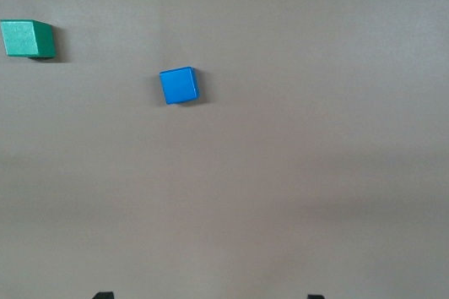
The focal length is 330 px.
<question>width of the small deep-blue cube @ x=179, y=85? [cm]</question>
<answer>5.6 cm</answer>
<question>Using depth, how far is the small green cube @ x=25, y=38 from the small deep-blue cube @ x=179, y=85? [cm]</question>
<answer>23.1 cm</answer>
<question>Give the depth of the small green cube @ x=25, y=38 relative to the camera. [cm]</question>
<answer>47.5 cm</answer>
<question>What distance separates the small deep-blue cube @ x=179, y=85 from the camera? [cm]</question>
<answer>50.4 cm</answer>
